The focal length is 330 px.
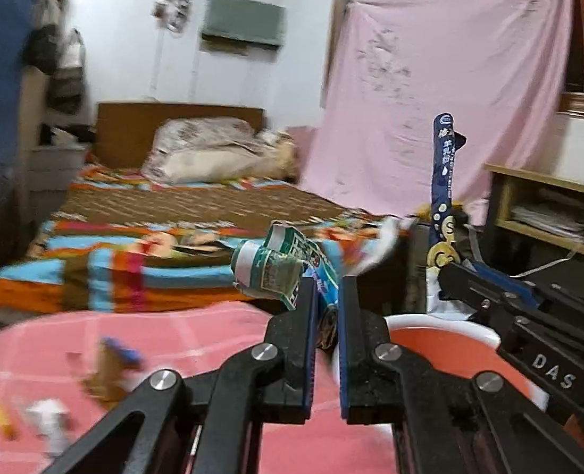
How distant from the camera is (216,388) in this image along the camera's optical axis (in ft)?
0.23

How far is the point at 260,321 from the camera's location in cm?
39.3

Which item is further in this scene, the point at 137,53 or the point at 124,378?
the point at 137,53

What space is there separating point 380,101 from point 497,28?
729 mm

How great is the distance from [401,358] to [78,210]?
136.1 centimetres

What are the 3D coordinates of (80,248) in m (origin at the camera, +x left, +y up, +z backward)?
(0.570, -0.045, -0.746)

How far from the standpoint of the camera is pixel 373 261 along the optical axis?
907mm

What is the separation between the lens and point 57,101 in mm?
1861

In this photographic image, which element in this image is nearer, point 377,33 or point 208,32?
point 377,33

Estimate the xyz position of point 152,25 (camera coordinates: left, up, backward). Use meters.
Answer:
(1.184, 1.661, -2.066)

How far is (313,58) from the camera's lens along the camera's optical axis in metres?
2.07

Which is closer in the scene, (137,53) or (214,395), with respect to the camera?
(214,395)

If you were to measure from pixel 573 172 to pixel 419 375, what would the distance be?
44.30 inches

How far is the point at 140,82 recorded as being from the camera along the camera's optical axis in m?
2.20

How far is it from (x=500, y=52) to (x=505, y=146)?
1.263ft

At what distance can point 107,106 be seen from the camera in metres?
2.08

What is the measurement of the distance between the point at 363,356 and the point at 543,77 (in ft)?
4.00

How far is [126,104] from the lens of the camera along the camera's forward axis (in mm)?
2145

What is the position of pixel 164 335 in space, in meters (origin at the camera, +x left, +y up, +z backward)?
(0.137, -0.106, -0.320)

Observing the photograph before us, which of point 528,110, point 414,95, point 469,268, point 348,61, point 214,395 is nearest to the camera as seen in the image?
point 214,395

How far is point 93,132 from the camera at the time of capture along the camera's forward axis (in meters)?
2.07

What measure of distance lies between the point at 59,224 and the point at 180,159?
119.0cm

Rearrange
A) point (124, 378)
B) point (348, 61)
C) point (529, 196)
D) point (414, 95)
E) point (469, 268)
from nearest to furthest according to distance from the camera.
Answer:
point (469, 268), point (124, 378), point (529, 196), point (414, 95), point (348, 61)
